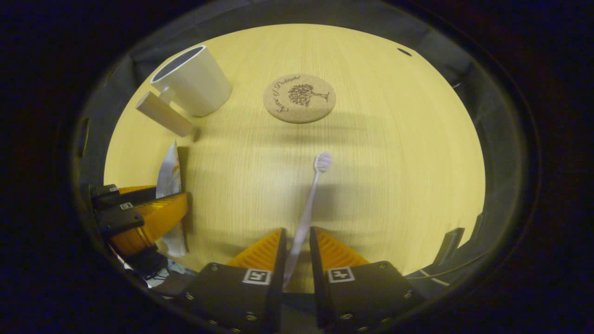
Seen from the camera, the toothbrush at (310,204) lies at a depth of 13.1 centimeters.
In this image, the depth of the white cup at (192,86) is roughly 9.6 centimeters.
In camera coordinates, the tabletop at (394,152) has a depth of 14.0 centimeters.
